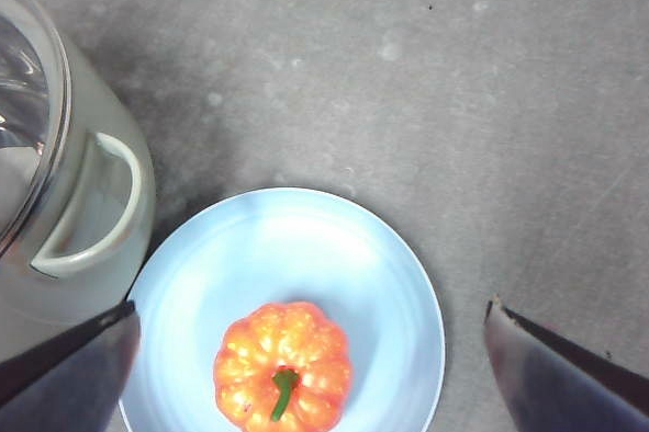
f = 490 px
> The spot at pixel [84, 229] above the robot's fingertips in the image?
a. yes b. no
a. yes
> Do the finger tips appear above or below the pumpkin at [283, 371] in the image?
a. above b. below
a. above
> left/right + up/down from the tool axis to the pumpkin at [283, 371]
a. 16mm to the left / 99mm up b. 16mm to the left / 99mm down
b. 16mm to the left / 99mm down
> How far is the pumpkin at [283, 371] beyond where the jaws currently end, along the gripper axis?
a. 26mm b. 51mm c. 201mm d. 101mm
d. 101mm
